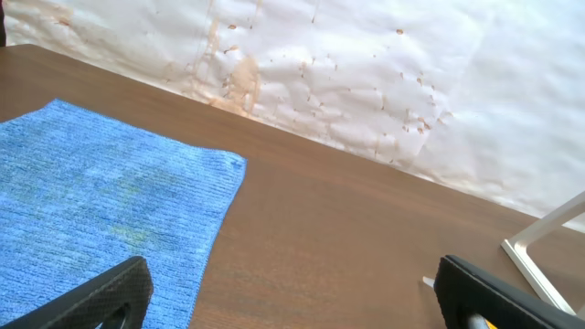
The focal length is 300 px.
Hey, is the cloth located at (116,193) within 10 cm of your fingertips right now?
no
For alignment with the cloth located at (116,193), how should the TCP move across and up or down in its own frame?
19.9 cm left, 9.7 cm down
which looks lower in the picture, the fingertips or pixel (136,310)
pixel (136,310)
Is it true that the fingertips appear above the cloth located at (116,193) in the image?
no
